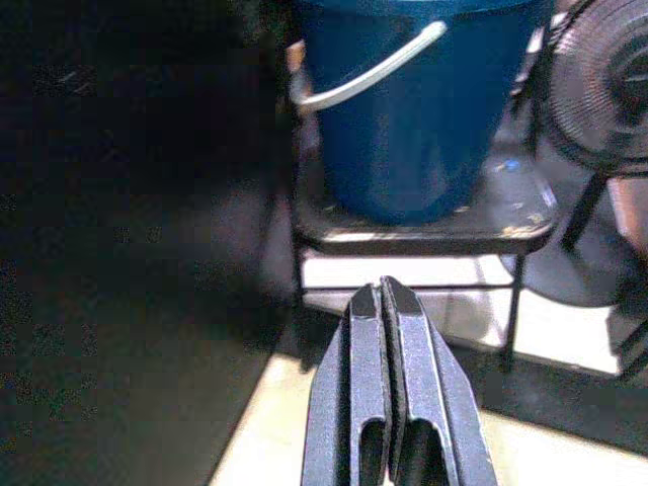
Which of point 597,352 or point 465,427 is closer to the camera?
point 465,427

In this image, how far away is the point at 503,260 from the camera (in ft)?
3.15

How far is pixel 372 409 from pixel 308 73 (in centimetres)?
50.7

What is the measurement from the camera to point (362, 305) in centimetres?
9.5

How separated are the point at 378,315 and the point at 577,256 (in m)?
1.07

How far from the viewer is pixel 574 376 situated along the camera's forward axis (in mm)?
811

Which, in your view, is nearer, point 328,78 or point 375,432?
point 375,432

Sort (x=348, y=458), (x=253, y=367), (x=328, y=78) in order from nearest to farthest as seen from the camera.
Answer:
(x=348, y=458)
(x=328, y=78)
(x=253, y=367)

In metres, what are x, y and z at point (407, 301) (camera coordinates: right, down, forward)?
(0.018, 0.014, 0.094)

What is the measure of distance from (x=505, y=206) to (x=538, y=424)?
464 millimetres

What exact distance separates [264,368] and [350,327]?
0.82m

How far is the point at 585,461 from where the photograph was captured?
732 mm

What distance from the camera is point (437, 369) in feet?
0.26

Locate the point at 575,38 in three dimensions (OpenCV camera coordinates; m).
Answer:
(0.407, -0.333, 0.675)

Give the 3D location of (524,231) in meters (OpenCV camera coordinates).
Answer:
(0.262, -0.014, 0.547)

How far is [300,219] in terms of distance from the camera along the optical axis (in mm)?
616

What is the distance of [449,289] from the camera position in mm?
850

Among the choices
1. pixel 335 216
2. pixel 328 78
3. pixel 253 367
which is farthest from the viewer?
pixel 253 367

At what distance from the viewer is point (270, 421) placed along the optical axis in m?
0.80

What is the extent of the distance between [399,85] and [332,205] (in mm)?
229

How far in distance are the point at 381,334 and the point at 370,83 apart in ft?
1.23

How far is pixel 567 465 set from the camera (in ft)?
2.39

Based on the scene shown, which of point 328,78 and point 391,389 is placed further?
point 328,78
